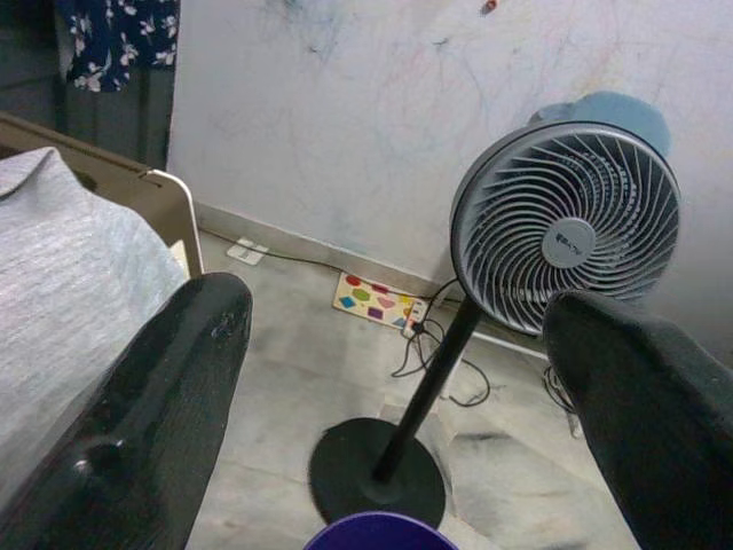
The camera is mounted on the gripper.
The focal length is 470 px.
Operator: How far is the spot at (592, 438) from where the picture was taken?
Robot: Approximately 0.084 metres
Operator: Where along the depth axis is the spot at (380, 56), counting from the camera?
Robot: Approximately 1.221 metres
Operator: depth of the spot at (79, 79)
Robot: Approximately 0.760 metres
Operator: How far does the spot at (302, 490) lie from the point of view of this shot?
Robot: Approximately 0.911 metres
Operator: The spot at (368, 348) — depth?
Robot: Approximately 1.279 metres
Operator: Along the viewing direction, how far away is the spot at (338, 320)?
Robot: Approximately 1.325 metres
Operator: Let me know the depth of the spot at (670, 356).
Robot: Approximately 0.068 metres
